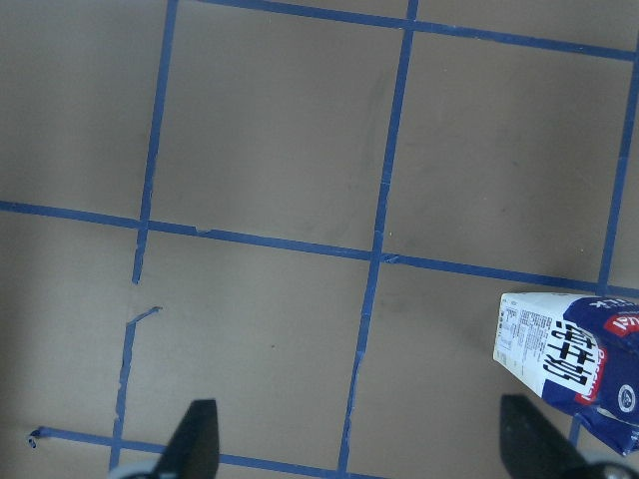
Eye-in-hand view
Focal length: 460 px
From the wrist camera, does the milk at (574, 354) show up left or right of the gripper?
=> right
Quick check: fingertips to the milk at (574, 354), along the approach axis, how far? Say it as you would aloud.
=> eight inches
